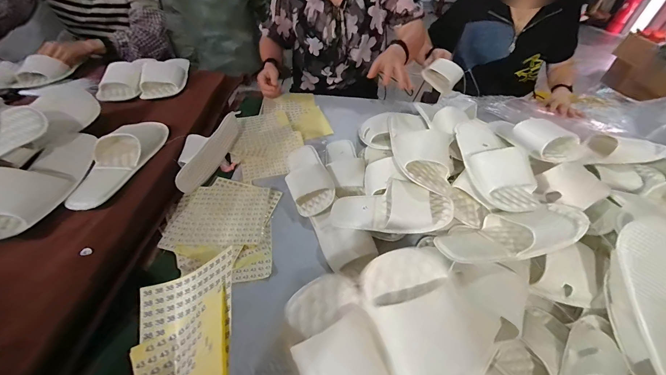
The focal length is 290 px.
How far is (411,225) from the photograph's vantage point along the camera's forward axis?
51.6cm

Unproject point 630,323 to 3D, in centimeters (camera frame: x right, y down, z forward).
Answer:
(41.8, 19.1, 40.6)

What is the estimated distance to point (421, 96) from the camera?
1599mm

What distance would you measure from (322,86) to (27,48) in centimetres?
115.3

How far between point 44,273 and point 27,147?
253 mm

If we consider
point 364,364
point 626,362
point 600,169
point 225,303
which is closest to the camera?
point 364,364

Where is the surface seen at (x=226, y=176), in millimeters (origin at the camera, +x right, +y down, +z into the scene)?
(-269, -27, 730)

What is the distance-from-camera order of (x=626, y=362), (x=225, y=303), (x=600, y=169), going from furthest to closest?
(x=600, y=169), (x=626, y=362), (x=225, y=303)

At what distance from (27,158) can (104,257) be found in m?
0.274

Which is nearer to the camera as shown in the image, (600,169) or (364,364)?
(364,364)

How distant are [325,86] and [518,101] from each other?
657mm

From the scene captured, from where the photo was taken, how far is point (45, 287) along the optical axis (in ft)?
1.466

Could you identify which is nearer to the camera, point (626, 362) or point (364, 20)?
point (626, 362)

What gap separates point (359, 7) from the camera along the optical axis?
944mm

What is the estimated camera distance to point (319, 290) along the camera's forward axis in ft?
1.178

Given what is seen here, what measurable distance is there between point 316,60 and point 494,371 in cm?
100.7

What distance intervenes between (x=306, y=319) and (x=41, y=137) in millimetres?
621

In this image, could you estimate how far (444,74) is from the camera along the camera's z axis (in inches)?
33.63

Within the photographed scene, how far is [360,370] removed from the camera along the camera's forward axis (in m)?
0.299

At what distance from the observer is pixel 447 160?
631mm

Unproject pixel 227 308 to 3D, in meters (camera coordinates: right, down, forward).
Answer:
(-0.121, 0.138, 0.333)

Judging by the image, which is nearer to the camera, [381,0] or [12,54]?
[381,0]

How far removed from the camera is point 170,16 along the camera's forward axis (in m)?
2.305
